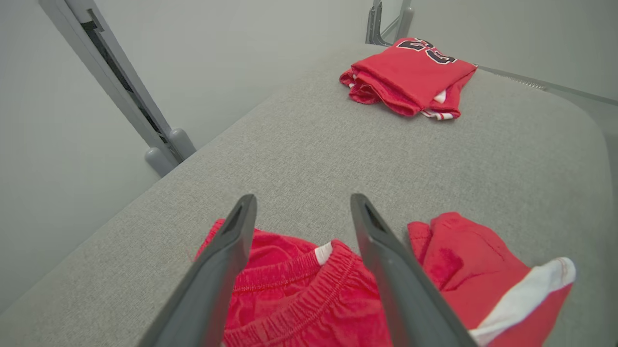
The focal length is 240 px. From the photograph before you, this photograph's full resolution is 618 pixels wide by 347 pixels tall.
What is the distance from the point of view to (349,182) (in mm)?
268

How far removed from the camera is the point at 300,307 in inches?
5.89

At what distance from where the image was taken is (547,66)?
2.326 ft

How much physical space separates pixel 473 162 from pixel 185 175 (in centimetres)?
36.4

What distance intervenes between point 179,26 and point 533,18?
979mm

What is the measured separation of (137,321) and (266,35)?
0.705 meters

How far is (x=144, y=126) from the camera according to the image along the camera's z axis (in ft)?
1.631

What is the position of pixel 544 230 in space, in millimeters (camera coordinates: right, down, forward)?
(242, 48, 234)

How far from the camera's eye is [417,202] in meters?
0.249

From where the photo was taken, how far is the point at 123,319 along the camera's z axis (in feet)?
0.659

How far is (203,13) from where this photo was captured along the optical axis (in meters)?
0.497

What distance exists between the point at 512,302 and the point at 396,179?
147mm

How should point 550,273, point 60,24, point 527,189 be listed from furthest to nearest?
point 60,24 > point 527,189 > point 550,273

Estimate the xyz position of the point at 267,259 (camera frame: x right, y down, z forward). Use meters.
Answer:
(-0.034, 0.062, 0.197)

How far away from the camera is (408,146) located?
0.300 metres

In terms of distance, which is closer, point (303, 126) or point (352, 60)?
point (303, 126)

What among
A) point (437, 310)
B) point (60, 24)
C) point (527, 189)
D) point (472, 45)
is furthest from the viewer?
point (472, 45)

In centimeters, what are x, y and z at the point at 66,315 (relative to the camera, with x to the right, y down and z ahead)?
(-23.0, 12.5, 21.0)

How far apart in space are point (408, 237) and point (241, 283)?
6.05 inches

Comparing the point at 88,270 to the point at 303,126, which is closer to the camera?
the point at 88,270

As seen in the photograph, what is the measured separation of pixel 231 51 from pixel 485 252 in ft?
2.151

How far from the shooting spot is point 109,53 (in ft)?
1.316

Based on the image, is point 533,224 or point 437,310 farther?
point 533,224
